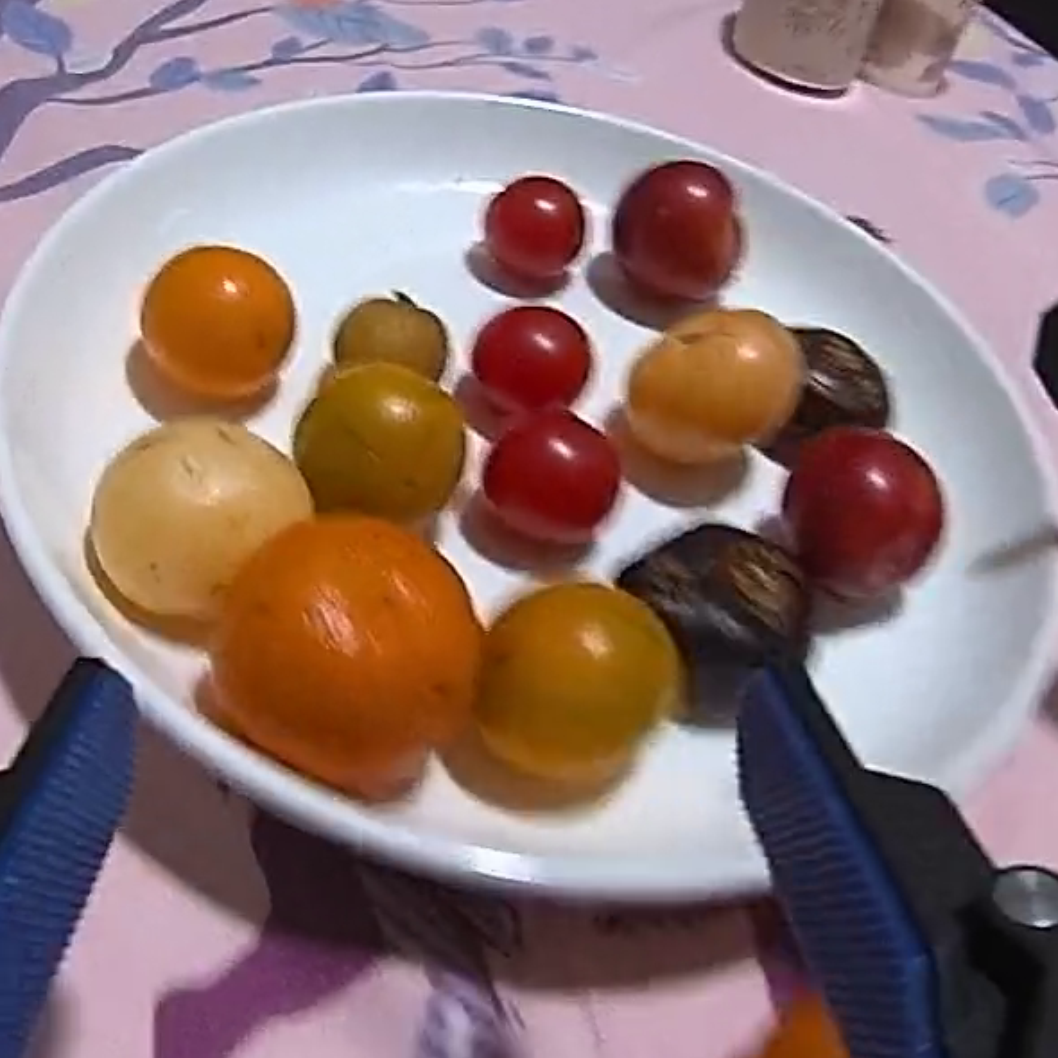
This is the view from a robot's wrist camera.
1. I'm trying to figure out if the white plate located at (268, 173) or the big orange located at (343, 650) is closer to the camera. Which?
The big orange.
